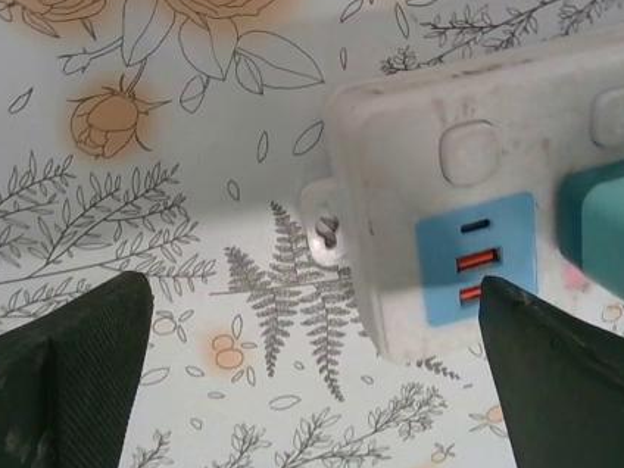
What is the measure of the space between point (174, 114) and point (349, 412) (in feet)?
0.397

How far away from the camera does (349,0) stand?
0.154 m

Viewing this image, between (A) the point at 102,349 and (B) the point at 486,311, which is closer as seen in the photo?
(A) the point at 102,349

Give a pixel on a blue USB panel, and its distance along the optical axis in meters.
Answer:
(476, 261), 0.158 meters

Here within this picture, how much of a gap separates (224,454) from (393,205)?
11.5 centimetres

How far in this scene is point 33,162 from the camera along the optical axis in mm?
155

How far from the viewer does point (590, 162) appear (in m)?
0.153

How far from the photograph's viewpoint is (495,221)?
15.4cm

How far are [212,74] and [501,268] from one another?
9.6 cm

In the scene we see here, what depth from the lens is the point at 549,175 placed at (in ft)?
0.499

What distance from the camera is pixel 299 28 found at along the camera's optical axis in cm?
15.5

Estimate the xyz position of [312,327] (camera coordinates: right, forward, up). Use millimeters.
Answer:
(0, 192, -31)

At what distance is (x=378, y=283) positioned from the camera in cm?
15.5

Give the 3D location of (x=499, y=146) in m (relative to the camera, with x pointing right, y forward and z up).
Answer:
(0.048, 0.146, 0.022)

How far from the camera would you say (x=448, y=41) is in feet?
0.537

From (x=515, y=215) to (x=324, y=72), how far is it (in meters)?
0.065

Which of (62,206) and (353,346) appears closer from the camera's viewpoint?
(62,206)
